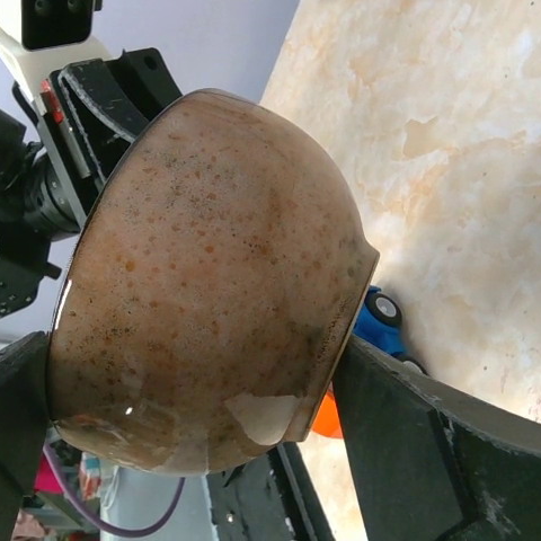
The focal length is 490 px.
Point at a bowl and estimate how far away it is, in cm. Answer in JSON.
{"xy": [224, 259], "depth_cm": 11.0}
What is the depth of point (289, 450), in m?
0.414
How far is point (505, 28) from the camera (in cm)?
28.1
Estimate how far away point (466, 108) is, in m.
0.298
